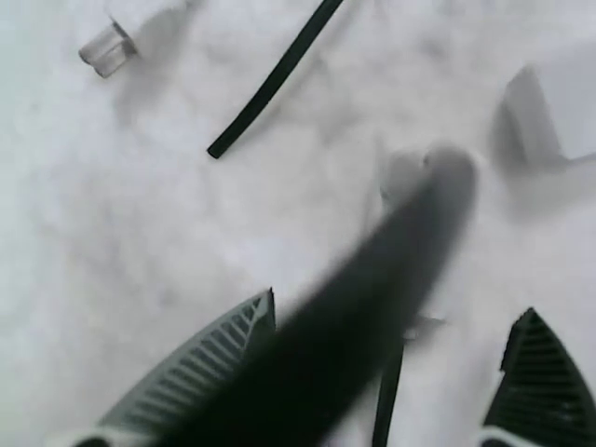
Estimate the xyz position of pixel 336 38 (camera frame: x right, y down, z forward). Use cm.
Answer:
(1.4, -5.3, 12.6)

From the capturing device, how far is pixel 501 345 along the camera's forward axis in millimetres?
127

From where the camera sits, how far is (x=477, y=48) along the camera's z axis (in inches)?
4.68

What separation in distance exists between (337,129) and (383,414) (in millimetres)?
90

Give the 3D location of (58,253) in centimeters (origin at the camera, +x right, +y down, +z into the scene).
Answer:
(-8.4, 1.3, 15.5)

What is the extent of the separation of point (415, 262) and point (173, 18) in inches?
4.11

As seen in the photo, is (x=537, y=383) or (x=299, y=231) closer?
(x=537, y=383)

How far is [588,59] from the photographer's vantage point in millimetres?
97

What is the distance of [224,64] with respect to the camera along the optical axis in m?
0.134

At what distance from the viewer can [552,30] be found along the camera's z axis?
0.376 ft

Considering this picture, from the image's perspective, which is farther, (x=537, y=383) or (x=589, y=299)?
(x=589, y=299)

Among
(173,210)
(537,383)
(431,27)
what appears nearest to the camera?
(537,383)

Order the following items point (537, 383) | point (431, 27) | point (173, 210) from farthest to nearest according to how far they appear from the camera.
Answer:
1. point (173, 210)
2. point (431, 27)
3. point (537, 383)

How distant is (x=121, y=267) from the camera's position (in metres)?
0.150

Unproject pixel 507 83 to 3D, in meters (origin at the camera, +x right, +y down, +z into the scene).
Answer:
(0.061, -0.038, 0.118)

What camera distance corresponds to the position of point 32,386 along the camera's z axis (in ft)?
0.542

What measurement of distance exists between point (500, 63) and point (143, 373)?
15.2 centimetres

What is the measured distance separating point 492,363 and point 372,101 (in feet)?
0.284

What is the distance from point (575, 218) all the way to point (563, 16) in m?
0.055

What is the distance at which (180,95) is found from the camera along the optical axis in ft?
0.453

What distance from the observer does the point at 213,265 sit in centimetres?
14.2

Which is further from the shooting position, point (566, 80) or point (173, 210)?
point (173, 210)

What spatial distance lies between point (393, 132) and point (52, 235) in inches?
4.91
